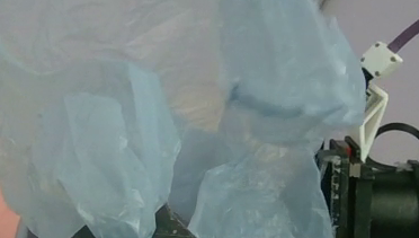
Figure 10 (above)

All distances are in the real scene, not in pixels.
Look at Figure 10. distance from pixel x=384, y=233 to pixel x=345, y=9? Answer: Around 74.2 cm.
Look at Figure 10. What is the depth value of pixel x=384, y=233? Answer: Around 35.5 cm.
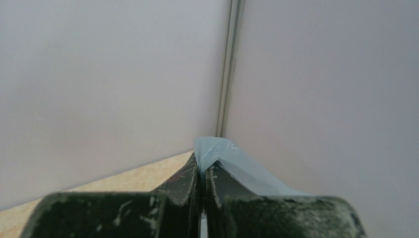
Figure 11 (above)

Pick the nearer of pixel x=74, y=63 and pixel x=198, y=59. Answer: Pixel x=74, y=63 is closer to the camera.
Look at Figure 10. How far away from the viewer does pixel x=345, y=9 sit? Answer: Roughly 101.9 cm from the viewpoint.
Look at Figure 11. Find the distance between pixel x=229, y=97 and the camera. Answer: Looks like 75.7 cm.
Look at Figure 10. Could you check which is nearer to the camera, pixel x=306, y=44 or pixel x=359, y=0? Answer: Pixel x=306, y=44 is closest.
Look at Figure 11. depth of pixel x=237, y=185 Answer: It's 8.1 cm away.
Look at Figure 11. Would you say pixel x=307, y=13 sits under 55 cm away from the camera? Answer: Yes
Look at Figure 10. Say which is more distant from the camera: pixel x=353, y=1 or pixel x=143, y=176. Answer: Pixel x=353, y=1 sits farther back.
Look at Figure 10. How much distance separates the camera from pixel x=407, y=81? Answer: 93.1 cm, roughly.
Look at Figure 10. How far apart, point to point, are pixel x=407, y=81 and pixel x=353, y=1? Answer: It comes to 19.0 cm.
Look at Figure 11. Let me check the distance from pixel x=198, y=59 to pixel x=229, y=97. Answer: They're about 18.5 cm apart.
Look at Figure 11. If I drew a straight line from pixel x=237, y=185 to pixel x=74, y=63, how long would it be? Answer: Around 56.1 cm, point to point.
